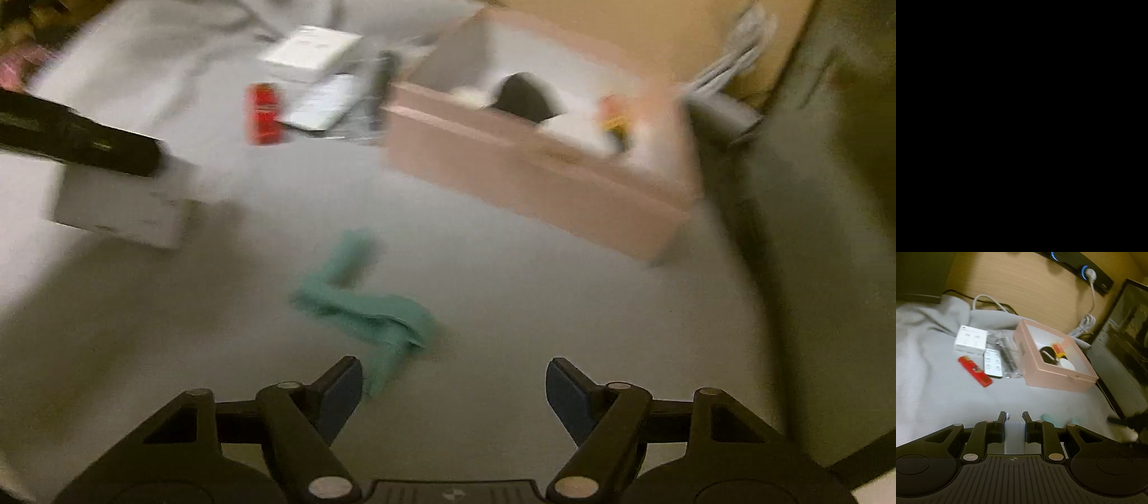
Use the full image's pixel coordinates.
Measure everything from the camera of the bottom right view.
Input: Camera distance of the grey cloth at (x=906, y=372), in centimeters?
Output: The grey cloth at (x=906, y=372) sits about 18.8 centimeters away.
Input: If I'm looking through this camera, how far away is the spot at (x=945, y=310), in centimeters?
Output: It's roughly 30.1 centimeters from the lens.
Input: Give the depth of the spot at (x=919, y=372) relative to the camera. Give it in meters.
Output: Depth: 0.203 meters.
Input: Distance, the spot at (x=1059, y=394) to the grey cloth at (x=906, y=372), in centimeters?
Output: They're about 32.8 centimeters apart.
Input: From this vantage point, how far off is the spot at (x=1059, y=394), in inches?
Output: Around 13.5 inches.
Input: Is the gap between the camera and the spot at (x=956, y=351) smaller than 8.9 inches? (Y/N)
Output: N
